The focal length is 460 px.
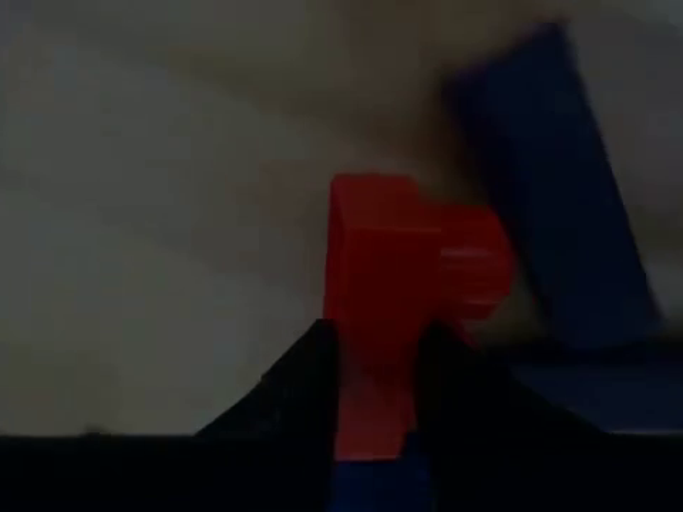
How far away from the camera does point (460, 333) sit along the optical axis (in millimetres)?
98

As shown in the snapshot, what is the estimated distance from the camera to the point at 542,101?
3.56 inches

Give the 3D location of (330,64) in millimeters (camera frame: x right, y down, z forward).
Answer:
(-2, -43, 103)

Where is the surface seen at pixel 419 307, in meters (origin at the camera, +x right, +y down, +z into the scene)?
(0.015, 0.010, 0.088)

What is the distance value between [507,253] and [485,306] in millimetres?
11

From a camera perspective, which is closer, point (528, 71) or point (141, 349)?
point (528, 71)

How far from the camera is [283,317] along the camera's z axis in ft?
0.44

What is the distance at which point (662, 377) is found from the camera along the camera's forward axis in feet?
0.39

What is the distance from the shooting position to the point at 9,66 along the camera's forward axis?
0.353 feet

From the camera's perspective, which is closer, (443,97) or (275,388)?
(275,388)

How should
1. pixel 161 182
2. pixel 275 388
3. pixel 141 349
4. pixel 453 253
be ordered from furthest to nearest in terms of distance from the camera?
pixel 141 349
pixel 161 182
pixel 453 253
pixel 275 388

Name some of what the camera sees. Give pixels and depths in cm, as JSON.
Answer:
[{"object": "blue block", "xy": [554, 201], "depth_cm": 9.6}, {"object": "red block", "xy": [387, 286], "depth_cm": 8.6}]

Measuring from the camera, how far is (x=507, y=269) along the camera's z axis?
0.09 m

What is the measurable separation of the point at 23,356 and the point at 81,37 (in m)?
0.10

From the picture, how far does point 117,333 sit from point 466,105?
0.12m

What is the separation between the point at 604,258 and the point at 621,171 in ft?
0.08

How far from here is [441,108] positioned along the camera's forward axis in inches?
4.15

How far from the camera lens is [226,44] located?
0.336 feet
